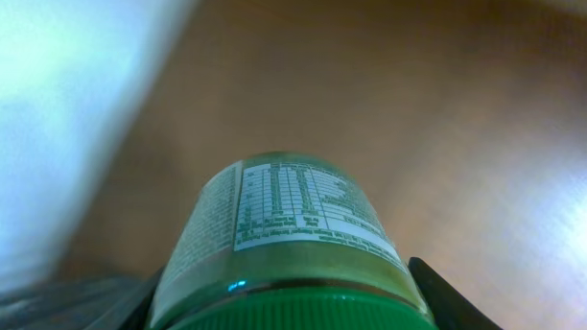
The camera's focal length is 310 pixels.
Comparing the point at column 313, row 216 with the point at column 424, row 233, the object at greater depth is the point at column 424, row 233.
From the viewpoint of this photo, the point at column 570, row 235 is 34.0 centimeters away.
The real-world distance between the point at column 238, row 38 and the point at column 570, row 235 is approximately 49.1 centimeters.
